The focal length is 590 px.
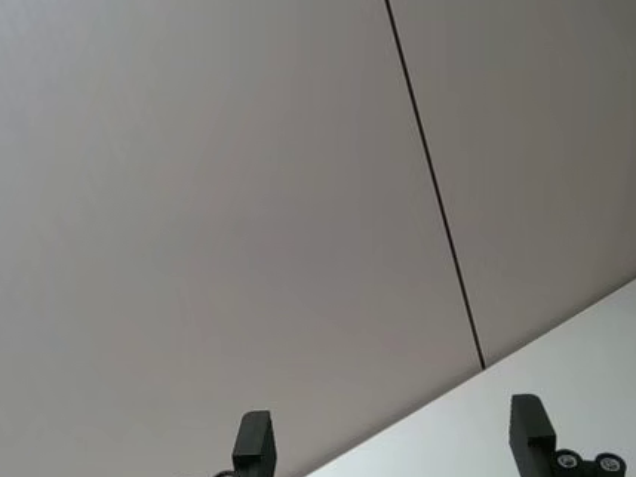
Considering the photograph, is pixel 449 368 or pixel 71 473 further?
pixel 449 368

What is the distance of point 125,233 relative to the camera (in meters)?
0.446

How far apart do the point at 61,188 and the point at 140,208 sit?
0.054 m

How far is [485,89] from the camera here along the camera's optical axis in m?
0.542

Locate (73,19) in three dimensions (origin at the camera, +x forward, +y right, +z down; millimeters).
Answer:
(411, -168, -151)

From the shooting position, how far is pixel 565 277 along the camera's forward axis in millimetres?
620

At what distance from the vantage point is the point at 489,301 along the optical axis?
23.06 inches

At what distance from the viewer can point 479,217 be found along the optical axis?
56.4 cm

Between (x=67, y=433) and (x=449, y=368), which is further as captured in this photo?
(x=449, y=368)

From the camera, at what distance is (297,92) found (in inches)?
18.78

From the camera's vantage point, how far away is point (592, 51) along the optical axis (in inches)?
22.88

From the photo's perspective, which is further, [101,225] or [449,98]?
[449,98]

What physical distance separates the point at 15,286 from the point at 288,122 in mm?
234

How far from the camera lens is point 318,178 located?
0.496m

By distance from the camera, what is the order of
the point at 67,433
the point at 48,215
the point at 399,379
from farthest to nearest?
the point at 399,379, the point at 67,433, the point at 48,215

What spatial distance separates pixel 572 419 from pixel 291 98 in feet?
1.170

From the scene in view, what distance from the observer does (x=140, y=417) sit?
0.472 meters

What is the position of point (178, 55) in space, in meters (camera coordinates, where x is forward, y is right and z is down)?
(0.439, -0.103, -0.136)

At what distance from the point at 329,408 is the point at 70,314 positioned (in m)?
0.235

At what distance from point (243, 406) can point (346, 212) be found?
0.187 meters

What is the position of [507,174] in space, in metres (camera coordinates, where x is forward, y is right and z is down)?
(0.568, 0.189, -0.064)

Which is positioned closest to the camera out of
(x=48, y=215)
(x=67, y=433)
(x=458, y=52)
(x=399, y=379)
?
(x=48, y=215)

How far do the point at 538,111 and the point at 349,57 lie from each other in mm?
213
